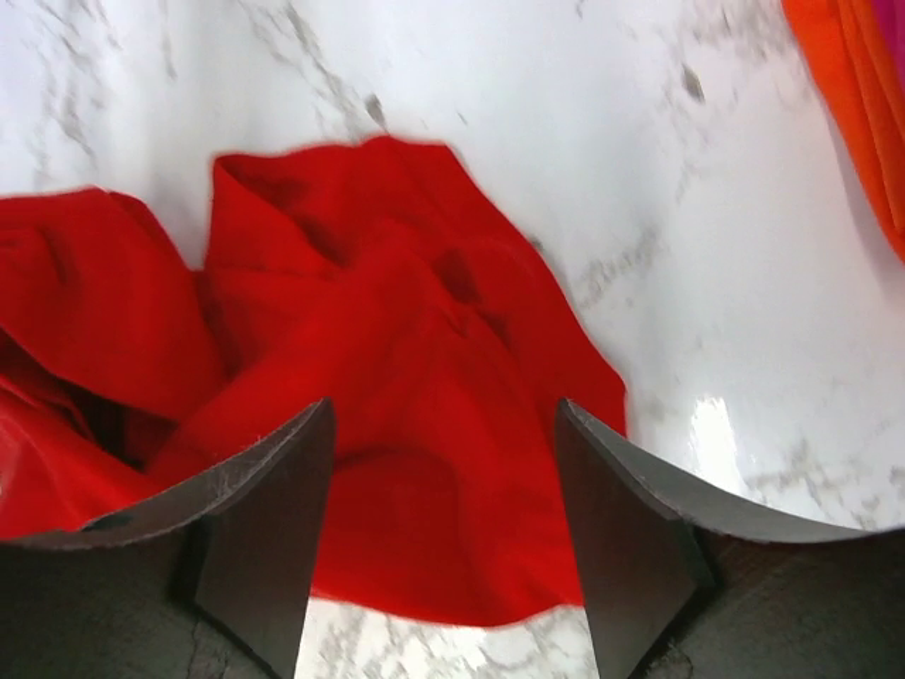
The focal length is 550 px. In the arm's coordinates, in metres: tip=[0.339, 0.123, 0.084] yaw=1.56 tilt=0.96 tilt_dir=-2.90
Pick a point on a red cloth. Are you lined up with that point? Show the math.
Red cloth: pixel (365, 282)
Where the gripper would land if it went straight down: (496, 405)
Gap right in the image ≈ -0.043 m
Gap up in the image ≈ 0.045 m
Image right, in the arm's axes = (cos(yaw), sin(yaw)) = (cos(1.56), sin(1.56)) = (0.011, 1.000)
Image up, in the arm's axes = (-sin(yaw), cos(yaw)) = (-1.000, 0.011)
Move = gap right × image right + gap up × image up = -0.043 × (0.011, 1.000) + 0.045 × (-1.000, 0.011) = (-0.045, -0.043) m
Target = tip + move = (0.339, 0.123) + (-0.045, -0.043) = (0.294, 0.080) m
Distance to move = √((-0.045)² + (-0.043)²) = 0.062 m
Lined up (within 0.02 m)? 0.062 ≥ 0.02, so no
